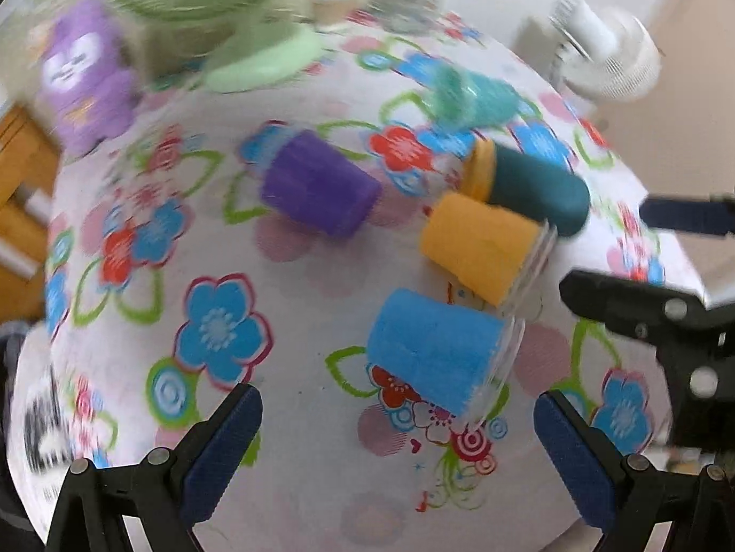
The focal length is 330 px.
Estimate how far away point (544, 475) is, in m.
0.210
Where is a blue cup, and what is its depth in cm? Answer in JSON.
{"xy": [436, 347], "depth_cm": 17.6}
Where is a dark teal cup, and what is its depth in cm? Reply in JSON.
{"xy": [540, 186], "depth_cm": 23.2}
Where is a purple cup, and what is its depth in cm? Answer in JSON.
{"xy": [315, 186], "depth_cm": 21.0}
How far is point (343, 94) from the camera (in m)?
0.319
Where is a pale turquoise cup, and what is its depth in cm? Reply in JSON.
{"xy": [470, 97], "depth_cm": 25.0}
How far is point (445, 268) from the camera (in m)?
0.258
